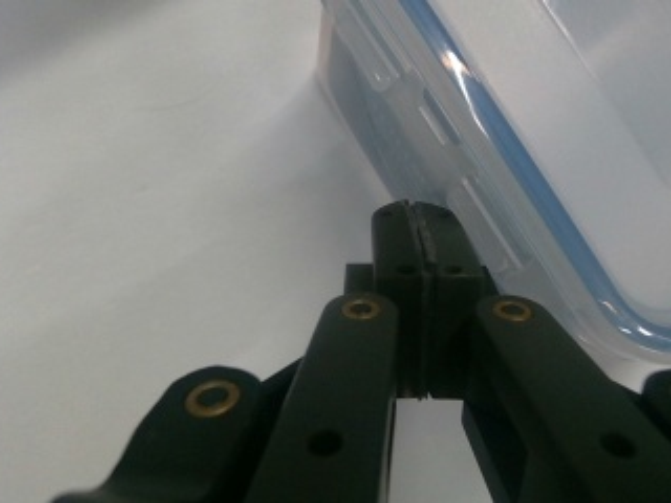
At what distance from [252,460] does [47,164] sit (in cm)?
11.1

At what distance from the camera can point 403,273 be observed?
8.6cm

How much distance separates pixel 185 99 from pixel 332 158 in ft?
0.154

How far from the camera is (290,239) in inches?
5.23

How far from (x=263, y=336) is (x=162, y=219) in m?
0.043

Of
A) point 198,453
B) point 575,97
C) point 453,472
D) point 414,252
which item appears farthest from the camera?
point 575,97

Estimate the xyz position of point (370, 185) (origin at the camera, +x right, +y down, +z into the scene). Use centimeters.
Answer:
(1.1, -2.1, 14.2)

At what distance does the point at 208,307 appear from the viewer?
0.413ft

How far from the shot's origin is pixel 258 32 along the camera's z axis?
150 millimetres

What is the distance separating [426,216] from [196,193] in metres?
0.066

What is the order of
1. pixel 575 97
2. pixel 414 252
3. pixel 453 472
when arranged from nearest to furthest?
pixel 414 252 → pixel 453 472 → pixel 575 97

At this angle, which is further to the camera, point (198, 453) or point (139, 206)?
point (139, 206)

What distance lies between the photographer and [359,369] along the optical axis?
6.5cm

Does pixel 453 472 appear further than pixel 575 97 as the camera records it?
No

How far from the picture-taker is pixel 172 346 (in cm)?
12.3

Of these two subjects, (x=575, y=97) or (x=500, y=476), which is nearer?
(x=500, y=476)

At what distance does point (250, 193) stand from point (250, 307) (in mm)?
33

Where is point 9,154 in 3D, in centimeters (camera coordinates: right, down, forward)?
(-8.7, -2.6, 13.0)

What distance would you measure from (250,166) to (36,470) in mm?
92

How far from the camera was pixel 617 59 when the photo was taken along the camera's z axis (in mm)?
174

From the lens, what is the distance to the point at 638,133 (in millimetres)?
169

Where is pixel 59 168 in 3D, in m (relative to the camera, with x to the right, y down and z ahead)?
(-0.075, -0.023, 0.130)

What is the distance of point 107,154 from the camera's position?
0.437 ft
